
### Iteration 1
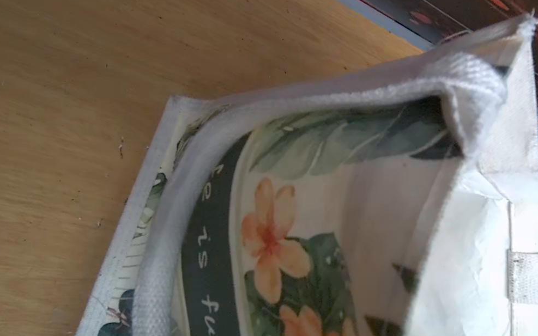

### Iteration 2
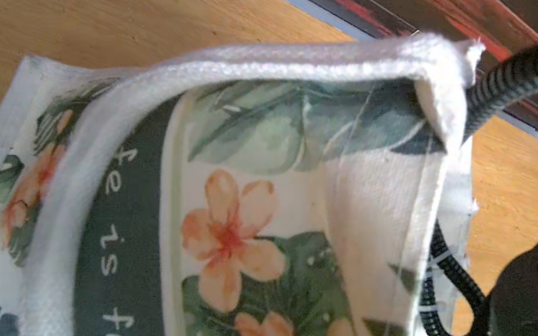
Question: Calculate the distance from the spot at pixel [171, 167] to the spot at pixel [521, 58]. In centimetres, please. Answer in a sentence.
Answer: The real-world distance between the spot at pixel [171, 167] and the spot at pixel [521, 58] is approximately 11.5 cm.

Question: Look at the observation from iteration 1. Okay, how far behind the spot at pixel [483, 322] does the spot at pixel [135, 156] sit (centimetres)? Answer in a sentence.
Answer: The range offset of the spot at pixel [135, 156] beyond the spot at pixel [483, 322] is 15.4 cm.

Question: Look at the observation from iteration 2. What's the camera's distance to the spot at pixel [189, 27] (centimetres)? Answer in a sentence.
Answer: The depth at the spot at pixel [189, 27] is 40.8 cm.

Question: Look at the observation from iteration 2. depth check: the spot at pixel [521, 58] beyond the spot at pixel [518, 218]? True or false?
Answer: false

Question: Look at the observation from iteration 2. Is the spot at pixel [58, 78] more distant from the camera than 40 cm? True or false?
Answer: false

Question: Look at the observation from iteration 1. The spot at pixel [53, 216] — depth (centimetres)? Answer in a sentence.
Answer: Measured from the camera, the spot at pixel [53, 216] is 32.2 cm away.

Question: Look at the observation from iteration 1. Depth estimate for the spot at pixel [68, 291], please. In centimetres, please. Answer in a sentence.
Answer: The spot at pixel [68, 291] is at a depth of 30.9 cm.

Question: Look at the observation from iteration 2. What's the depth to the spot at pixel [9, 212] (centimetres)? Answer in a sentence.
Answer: The spot at pixel [9, 212] is at a depth of 29.5 cm.

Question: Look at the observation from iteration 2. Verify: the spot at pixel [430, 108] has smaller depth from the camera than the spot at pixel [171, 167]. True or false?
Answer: true

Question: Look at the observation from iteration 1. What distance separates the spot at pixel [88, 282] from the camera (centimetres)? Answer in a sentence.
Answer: The camera is separated from the spot at pixel [88, 282] by 31.3 cm.

